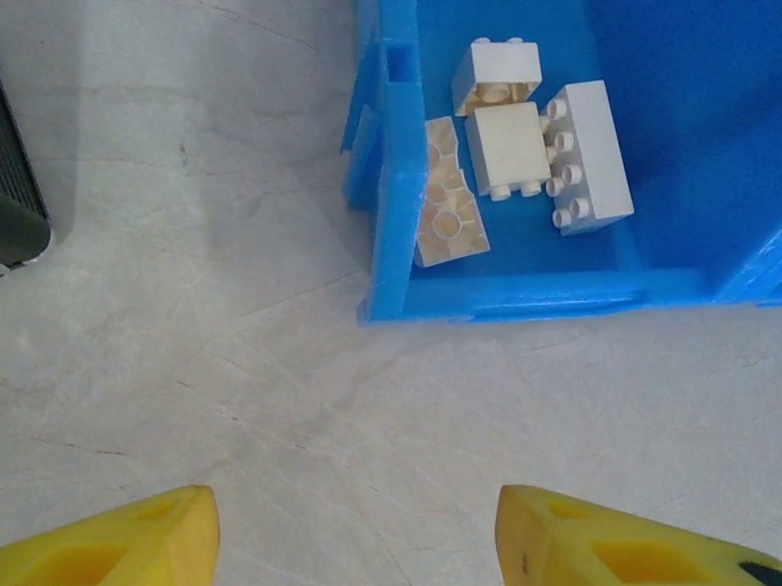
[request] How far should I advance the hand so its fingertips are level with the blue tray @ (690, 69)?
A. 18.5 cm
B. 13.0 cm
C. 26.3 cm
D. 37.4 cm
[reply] A
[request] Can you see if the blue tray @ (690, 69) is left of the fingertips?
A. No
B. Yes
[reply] A
